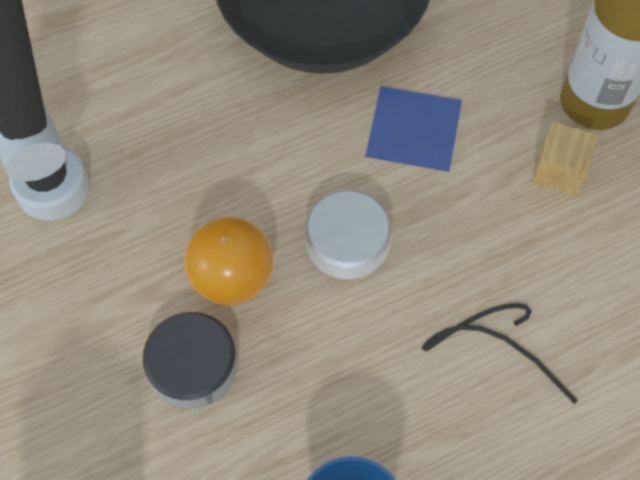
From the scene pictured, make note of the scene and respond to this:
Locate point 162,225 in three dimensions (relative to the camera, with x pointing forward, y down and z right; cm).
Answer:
(98.2, -1.5, -15.9)

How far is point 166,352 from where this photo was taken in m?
0.886

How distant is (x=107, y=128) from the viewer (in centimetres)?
103.3

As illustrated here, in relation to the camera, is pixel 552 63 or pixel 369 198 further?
pixel 552 63

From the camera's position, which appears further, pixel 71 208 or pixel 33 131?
pixel 71 208

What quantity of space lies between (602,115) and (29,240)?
596 mm

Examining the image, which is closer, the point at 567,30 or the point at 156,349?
the point at 156,349

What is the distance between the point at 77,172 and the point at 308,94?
0.259 metres

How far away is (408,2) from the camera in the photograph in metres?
1.092

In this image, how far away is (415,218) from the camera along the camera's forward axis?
3.225 ft

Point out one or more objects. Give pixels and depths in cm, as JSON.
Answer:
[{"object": "tile", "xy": [414, 129], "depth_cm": 102.5}, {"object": "can", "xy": [348, 234], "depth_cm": 93.7}]

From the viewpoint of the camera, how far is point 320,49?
3.513ft

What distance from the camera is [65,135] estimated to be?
1.030 m

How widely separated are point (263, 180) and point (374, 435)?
287mm

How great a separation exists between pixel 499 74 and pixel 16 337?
0.571m

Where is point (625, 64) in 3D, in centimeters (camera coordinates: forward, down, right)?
(92.4, -16.6, 29.0)

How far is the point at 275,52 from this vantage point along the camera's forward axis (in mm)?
1070

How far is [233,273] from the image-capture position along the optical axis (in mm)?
883
